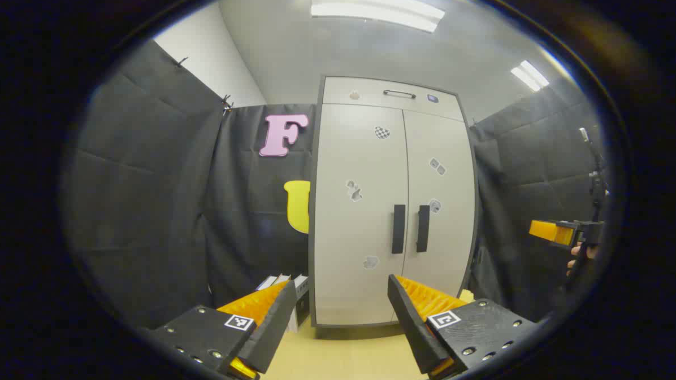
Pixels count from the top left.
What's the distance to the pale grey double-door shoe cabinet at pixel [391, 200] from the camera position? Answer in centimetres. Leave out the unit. 49.5
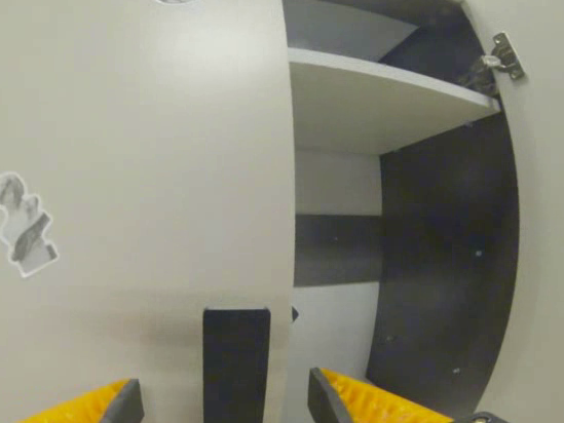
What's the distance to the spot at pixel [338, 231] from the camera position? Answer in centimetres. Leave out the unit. 51.3
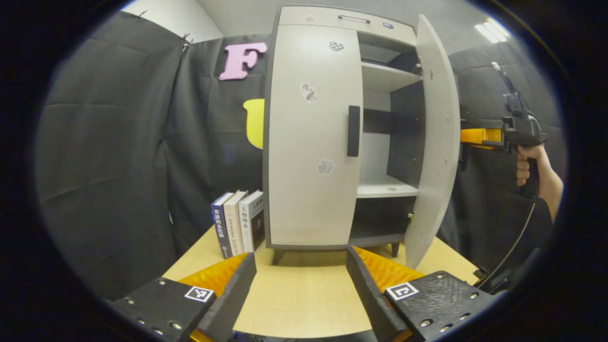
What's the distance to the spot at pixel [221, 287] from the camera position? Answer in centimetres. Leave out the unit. 8.7
